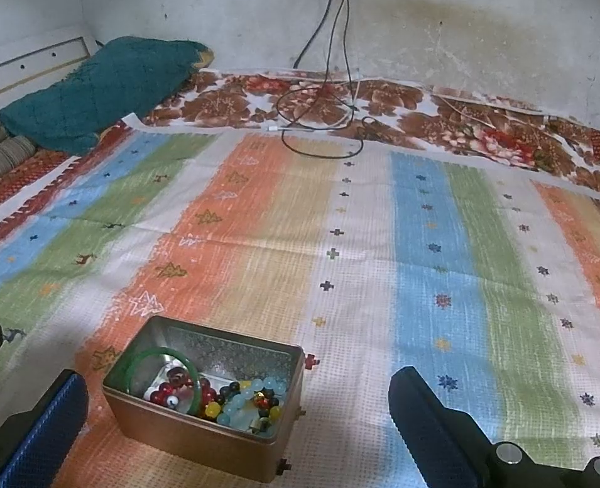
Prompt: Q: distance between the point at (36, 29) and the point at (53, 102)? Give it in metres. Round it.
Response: 0.42 metres

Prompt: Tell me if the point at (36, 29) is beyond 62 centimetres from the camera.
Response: Yes

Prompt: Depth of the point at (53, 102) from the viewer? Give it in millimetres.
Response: 807 millimetres

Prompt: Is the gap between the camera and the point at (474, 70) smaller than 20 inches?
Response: No

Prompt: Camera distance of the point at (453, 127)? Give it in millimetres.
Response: 913 millimetres

